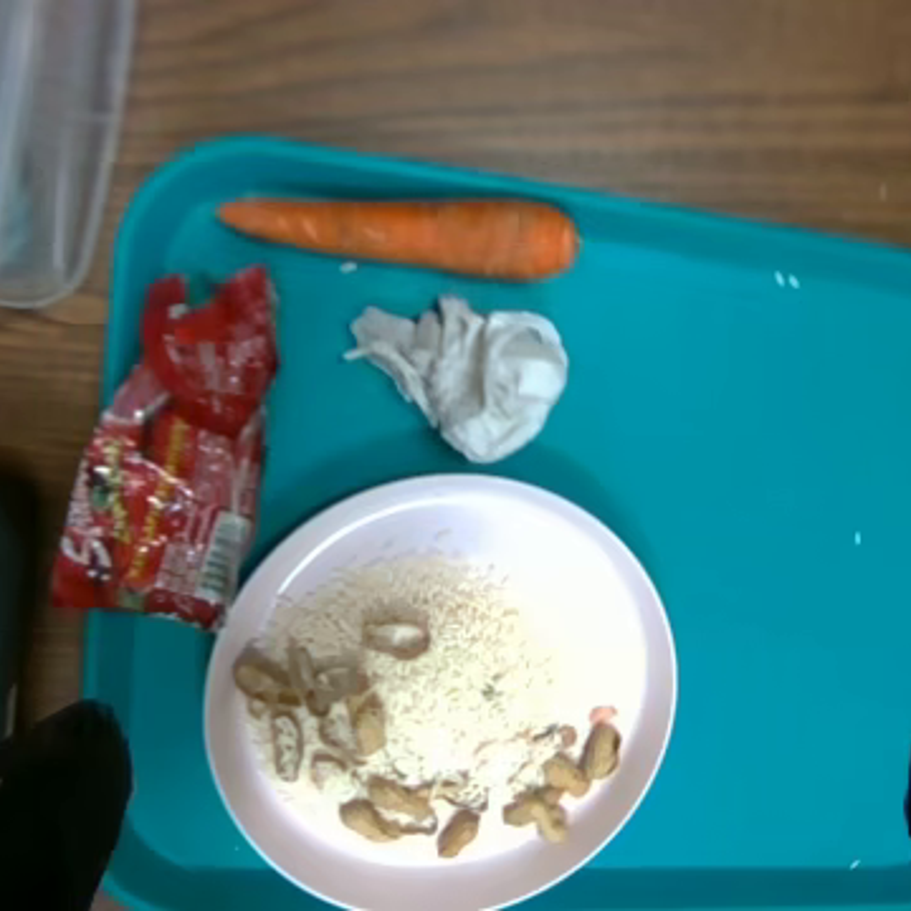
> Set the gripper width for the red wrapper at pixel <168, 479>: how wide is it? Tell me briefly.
Best guess: 5.6 cm.
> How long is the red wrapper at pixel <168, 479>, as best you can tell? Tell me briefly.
11.6 cm end to end.
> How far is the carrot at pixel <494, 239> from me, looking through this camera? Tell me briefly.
29.5 cm, roughly.
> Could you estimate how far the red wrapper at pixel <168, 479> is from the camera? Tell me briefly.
Somewhere near 28.9 cm.
